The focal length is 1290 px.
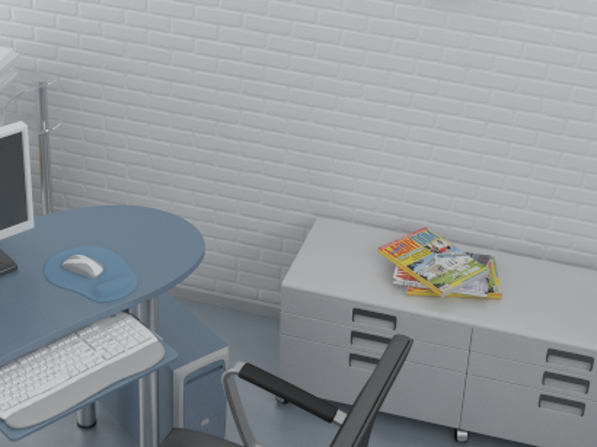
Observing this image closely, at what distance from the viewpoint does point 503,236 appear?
4.32 meters

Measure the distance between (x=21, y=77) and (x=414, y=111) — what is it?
1347mm

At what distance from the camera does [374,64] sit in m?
4.13

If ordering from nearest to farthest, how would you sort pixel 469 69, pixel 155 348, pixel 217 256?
pixel 155 348 → pixel 469 69 → pixel 217 256

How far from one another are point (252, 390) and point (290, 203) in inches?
25.6

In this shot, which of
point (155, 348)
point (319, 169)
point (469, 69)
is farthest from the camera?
point (319, 169)

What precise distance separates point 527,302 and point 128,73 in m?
1.55

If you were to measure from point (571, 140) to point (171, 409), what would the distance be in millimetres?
1493

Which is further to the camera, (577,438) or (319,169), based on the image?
(319,169)

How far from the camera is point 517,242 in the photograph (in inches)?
170

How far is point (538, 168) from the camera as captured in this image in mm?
4151

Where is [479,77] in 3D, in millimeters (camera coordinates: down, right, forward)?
(-461, 574, 4047)

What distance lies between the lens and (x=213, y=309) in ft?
15.7

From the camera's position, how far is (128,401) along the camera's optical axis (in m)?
4.15

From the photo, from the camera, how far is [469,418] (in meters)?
4.17

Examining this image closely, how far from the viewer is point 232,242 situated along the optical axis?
467 centimetres

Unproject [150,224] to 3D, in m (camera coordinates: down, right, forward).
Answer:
(0.00, -0.43, 3.86)

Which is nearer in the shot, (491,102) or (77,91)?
(491,102)

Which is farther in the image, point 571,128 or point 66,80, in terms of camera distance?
point 66,80

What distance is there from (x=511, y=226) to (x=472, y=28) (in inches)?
28.4

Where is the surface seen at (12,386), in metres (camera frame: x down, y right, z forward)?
(0.40, -0.71, 3.31)

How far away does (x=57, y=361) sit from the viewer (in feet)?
11.1

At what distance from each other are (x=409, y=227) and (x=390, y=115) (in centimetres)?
43
